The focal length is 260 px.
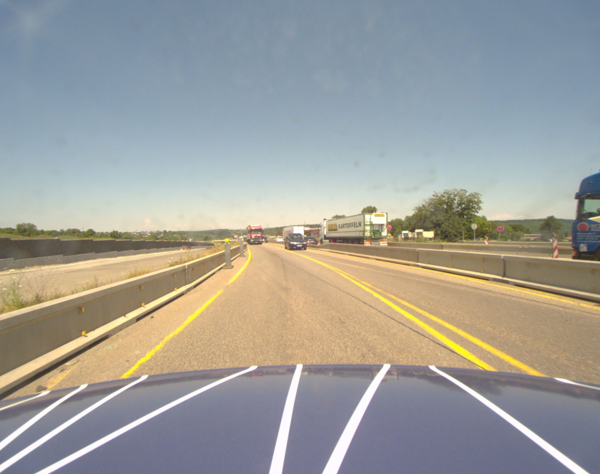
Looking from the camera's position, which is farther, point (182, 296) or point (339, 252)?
point (339, 252)

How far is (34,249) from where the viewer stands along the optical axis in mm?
40958

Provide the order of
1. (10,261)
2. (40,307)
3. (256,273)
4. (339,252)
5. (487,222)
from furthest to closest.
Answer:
(487,222), (10,261), (339,252), (256,273), (40,307)

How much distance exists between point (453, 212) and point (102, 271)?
74.6m

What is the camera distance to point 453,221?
66.0 m

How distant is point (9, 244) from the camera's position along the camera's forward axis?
3673 cm

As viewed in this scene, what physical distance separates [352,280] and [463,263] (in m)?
3.69

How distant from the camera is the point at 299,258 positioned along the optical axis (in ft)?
58.4

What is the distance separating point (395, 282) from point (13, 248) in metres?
53.2

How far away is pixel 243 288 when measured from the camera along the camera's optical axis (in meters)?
8.25

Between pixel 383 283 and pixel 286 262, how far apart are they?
816 centimetres

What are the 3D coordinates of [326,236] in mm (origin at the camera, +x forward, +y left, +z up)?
(35421, -3696, 32)

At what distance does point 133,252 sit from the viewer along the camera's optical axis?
7573 centimetres

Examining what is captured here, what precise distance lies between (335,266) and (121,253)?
7463 cm

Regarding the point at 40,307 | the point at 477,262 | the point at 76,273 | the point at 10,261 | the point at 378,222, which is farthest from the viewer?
the point at 10,261

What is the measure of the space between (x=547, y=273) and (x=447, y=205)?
72.1 meters

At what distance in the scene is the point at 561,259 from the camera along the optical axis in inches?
509

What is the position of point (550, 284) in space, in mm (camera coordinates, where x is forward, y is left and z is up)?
(5907, -5726, -1083)

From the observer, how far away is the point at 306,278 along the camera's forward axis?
955cm

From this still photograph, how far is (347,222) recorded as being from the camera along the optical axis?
28.3 m

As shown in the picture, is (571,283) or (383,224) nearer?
(571,283)

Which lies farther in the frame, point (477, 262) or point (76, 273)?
point (76, 273)

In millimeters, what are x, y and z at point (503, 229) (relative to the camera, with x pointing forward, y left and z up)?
(37269, -29461, 1081)
